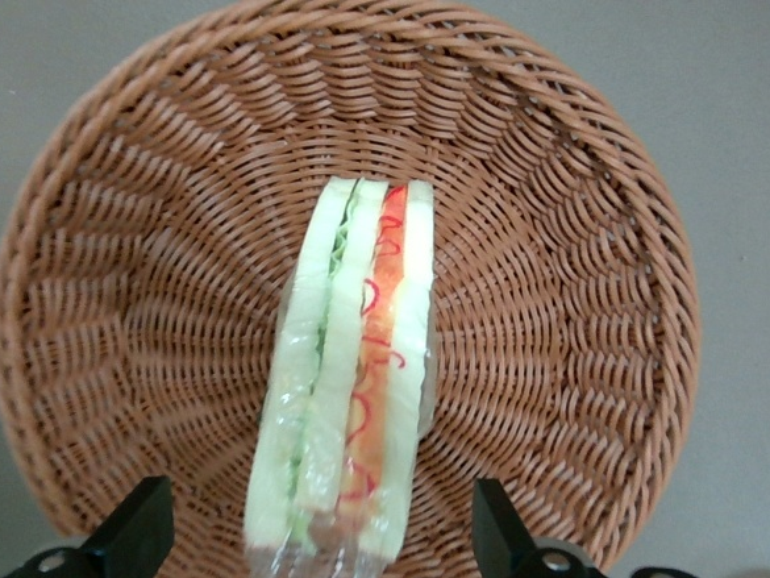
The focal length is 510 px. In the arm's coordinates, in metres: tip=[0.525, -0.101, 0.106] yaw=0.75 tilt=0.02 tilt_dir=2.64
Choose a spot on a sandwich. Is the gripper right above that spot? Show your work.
Sandwich: pixel (350, 396)
Where the gripper would land: (326, 486)
Error right in the image ≈ 0.008 m
Error up in the image ≈ 0.029 m
Image right, in the arm's axes = (cos(yaw), sin(yaw)) = (cos(0.75), sin(0.75)) = (0.732, 0.682)
Image up, in the arm's axes = (-sin(yaw), cos(yaw)) = (-0.682, 0.732)
Move = error right × image right + error up × image up = 0.008 × (0.732, 0.682) + 0.029 × (-0.682, 0.732) = (-0.014, 0.027) m
New position = tip + move = (0.525, -0.101) + (-0.014, 0.027) = (0.511, -0.074) m
Distance to move = √((-0.014)² + 0.027²) = 0.030 m
Lined up (within 0.02 m)? 0.030 ≥ 0.02, so no
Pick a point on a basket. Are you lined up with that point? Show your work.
Basket: pixel (571, 263)
Where the gripper would land: (326, 486)
Error right in the image ≈ 0.109 m
Error up in the image ≈ 0.068 m
Image right, in the arm's axes = (cos(yaw), sin(yaw)) = (cos(0.75), sin(0.75)) = (0.732, 0.682)
Image up, in the arm's axes = (-sin(yaw), cos(yaw)) = (-0.682, 0.732)
Move = error right × image right + error up × image up = 0.109 × (0.732, 0.682) + 0.068 × (-0.682, 0.732) = (0.033, 0.124) m
New position = tip + move = (0.525, -0.101) + (0.033, 0.124) = (0.558, 0.023) m
Distance to move = √(0.033² + 0.124²) = 0.128 m
Lined up (within 0.02 m)? 0.128 ≥ 0.02, so no
